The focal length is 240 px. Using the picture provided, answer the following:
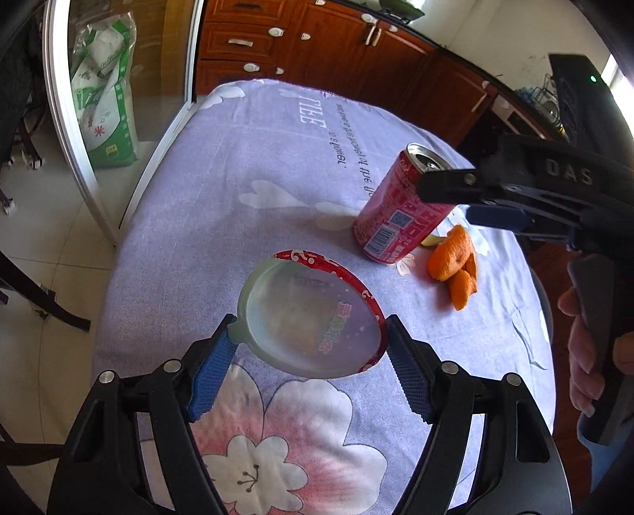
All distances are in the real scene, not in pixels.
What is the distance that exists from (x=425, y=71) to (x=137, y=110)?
1.43 metres

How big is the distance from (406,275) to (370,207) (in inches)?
2.91

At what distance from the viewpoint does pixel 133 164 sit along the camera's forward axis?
73.5 centimetres

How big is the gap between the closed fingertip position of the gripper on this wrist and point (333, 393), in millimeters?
54

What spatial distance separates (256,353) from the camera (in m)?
0.11

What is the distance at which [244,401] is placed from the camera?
0.12 metres

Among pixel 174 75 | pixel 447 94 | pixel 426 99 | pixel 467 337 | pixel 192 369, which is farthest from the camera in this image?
pixel 426 99

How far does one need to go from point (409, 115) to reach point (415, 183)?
1410 mm

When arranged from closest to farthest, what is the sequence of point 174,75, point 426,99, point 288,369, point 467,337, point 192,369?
point 192,369, point 288,369, point 467,337, point 174,75, point 426,99

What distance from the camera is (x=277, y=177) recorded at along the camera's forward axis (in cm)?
22.1

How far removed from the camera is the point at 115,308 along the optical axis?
120 millimetres

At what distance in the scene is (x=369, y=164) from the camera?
284 millimetres

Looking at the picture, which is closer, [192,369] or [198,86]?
[192,369]

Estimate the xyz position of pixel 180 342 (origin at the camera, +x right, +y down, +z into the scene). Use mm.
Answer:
(-78, 52, 126)

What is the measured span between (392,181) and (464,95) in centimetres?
113.0

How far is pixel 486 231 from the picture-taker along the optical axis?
309 millimetres

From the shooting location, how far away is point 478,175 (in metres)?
0.09

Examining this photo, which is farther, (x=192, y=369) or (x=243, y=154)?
(x=243, y=154)

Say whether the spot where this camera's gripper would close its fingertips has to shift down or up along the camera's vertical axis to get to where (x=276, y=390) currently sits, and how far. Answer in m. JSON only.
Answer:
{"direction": "down", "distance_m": 0.045}

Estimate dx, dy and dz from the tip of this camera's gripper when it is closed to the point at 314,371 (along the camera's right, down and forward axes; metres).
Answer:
(0.003, 0.020, -0.024)

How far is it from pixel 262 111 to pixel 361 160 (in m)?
0.15

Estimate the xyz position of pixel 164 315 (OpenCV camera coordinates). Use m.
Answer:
(-0.091, 0.036, 0.131)

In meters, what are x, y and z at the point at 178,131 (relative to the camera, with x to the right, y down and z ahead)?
(-0.612, -0.590, 0.910)

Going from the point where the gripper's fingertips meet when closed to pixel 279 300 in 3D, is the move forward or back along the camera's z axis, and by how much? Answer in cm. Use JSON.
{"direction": "back", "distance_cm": 2.0}

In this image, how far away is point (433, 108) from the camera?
0.98 meters

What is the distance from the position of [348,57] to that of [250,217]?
1.24m

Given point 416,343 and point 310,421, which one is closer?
point 416,343
